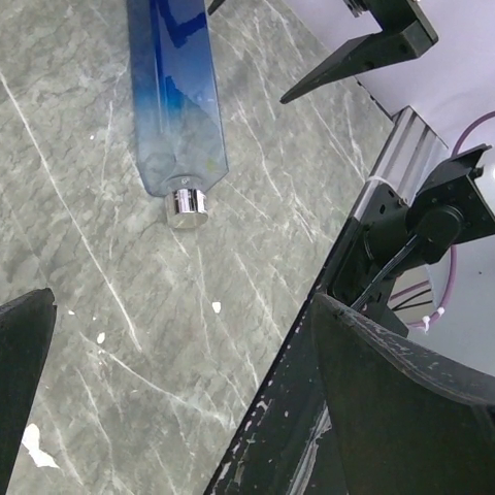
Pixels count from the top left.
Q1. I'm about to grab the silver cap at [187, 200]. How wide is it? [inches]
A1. Approximately 1.3 in.

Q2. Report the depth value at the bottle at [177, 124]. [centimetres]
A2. Approximately 37.8 cm.

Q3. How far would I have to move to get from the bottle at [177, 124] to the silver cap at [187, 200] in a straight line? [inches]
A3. Approximately 2.8 in.

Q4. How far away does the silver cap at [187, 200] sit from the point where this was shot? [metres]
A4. Approximately 0.359 m.

